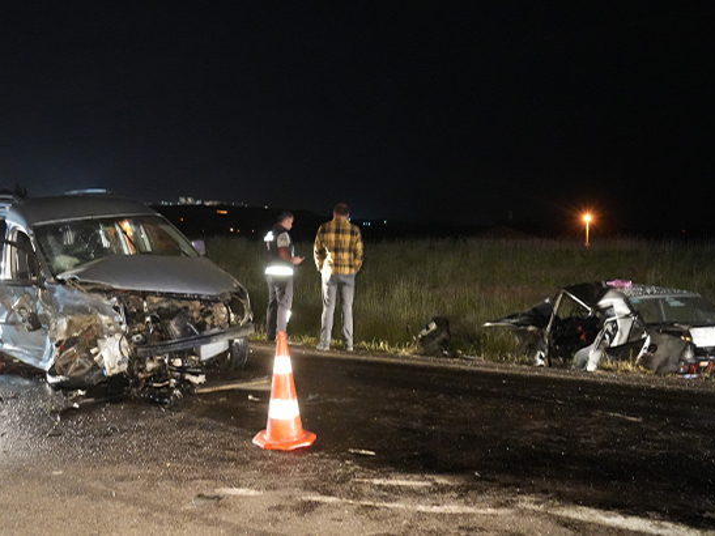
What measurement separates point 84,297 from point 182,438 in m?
1.99

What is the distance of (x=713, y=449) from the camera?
17.7ft

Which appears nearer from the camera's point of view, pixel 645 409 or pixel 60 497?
pixel 60 497

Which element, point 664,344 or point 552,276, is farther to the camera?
point 552,276

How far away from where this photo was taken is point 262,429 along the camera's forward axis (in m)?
5.81

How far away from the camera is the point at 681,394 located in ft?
23.5

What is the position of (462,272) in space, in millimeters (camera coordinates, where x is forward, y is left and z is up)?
(21486, -3044, -134)

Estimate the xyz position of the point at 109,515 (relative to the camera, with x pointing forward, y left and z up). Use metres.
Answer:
(4.03, 1.37, -1.37)

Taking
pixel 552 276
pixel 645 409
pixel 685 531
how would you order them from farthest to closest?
1. pixel 552 276
2. pixel 645 409
3. pixel 685 531

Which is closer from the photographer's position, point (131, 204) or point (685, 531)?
point (685, 531)

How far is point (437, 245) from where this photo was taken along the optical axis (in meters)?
30.1

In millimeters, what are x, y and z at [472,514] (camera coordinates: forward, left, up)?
(4048, -631, -1353)

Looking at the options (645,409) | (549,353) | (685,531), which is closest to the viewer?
(685,531)

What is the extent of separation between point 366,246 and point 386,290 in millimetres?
15196

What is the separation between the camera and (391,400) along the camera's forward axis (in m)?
6.83

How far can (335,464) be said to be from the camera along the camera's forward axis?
4.94 metres

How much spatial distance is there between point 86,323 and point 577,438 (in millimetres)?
4338

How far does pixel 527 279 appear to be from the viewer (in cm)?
2035

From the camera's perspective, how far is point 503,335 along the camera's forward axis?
37.6 feet

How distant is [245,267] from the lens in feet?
80.7

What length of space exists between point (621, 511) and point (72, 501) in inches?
123

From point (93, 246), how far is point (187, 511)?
4.96m

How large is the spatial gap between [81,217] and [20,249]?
0.74 m
